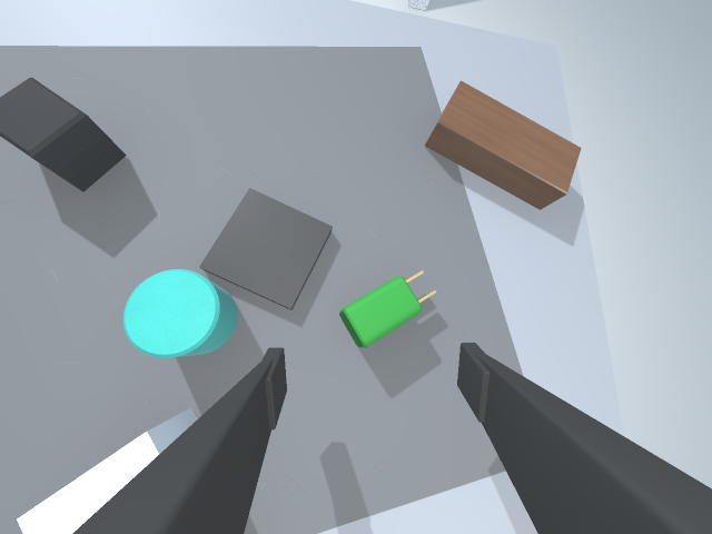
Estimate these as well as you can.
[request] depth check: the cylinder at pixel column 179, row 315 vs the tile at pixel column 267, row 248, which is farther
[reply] The tile is farther.
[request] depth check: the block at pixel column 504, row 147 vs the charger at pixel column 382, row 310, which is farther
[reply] The block is farther.
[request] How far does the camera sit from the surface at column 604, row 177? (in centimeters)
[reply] I'd estimate 149.6cm.
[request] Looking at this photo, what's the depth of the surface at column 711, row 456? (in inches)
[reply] Its depth is about 46.7in.
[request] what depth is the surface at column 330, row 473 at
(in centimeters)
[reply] Maybe 14.0cm.
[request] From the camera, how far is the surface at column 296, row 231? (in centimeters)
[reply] The surface at column 296, row 231 sits about 16.1cm away.
